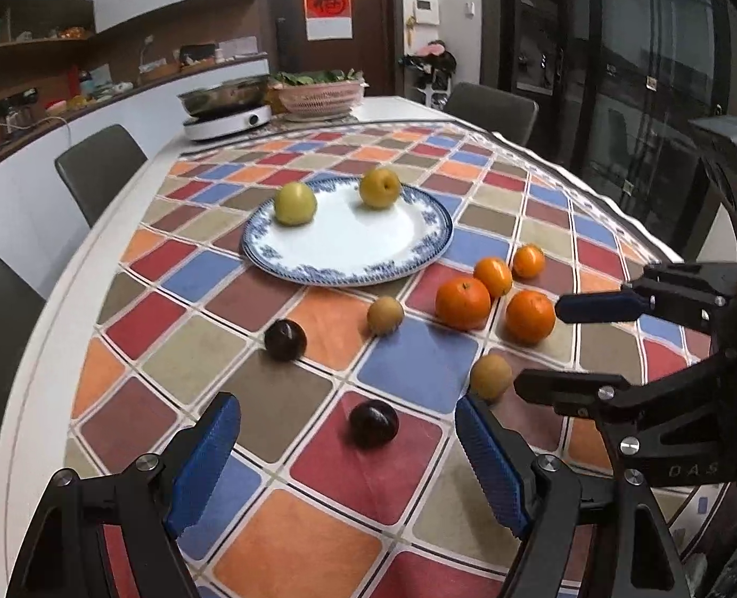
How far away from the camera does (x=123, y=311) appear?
255 millimetres

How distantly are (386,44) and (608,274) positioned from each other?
250.1 centimetres

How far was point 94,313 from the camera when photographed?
0.252 meters

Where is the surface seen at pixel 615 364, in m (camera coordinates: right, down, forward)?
(0.205, 0.051, 0.210)

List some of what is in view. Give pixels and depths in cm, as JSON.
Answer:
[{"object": "steel pot", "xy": [227, 109], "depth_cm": 67.6}, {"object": "blue-rimmed white plate", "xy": [352, 247], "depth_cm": 31.4}]

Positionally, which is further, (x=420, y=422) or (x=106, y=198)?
(x=106, y=198)

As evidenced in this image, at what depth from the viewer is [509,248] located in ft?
1.061

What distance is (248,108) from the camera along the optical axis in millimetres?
704

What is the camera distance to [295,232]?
335mm

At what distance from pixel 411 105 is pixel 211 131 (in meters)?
0.672

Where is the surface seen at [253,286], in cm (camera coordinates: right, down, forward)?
(-10.1, -1.2, 27.8)

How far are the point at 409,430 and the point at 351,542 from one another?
0.075m

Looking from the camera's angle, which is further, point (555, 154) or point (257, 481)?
point (555, 154)

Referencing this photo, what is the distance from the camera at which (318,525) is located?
0.139m

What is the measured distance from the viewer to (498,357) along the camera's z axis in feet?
0.635

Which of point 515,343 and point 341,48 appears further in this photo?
point 341,48

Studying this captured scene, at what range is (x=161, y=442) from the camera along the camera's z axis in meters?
0.166

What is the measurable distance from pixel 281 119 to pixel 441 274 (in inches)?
31.43
